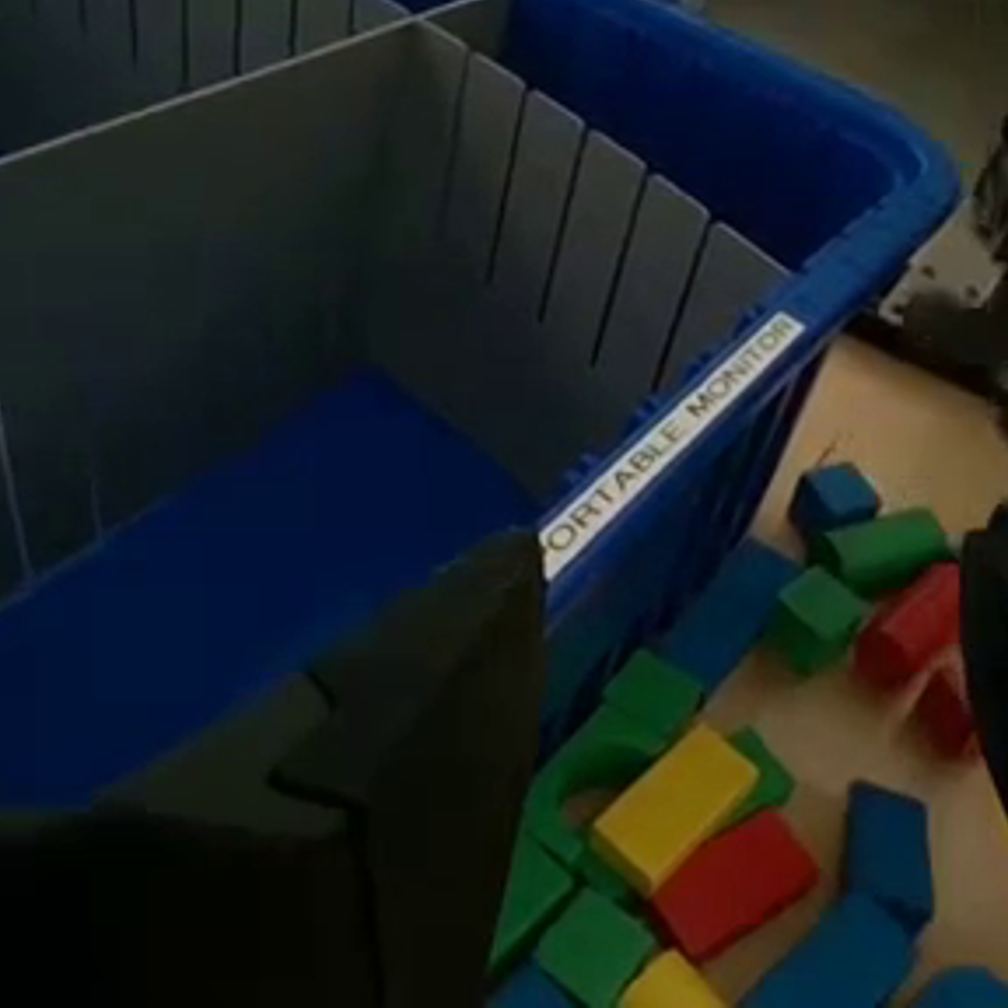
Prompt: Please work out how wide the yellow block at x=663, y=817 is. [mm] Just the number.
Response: 30

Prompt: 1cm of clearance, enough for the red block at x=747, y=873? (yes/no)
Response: No.

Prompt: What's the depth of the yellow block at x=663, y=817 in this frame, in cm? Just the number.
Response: 39.2

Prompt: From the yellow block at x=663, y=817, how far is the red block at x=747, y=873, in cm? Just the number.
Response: 3.7

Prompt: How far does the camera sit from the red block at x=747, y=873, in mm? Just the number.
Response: 397

